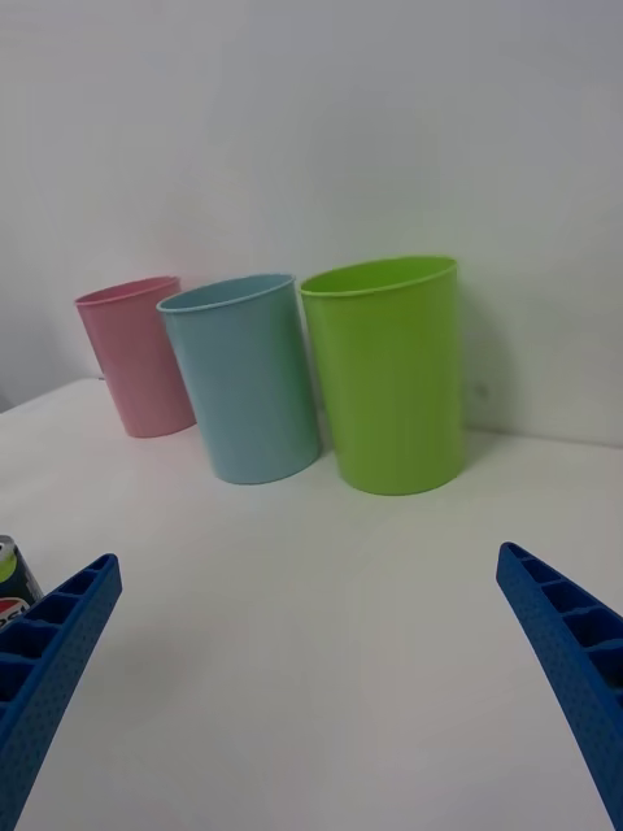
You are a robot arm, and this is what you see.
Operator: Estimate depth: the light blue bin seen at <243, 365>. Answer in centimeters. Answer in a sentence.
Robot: Its depth is about 55.7 cm.
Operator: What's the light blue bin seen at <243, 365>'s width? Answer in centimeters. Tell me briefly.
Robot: Best guess: 14.0 cm.
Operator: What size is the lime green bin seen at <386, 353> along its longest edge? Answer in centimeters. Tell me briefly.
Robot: Roughly 26.3 cm at its longest.
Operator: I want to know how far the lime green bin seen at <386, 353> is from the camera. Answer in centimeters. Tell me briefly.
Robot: 47.4 cm, roughly.
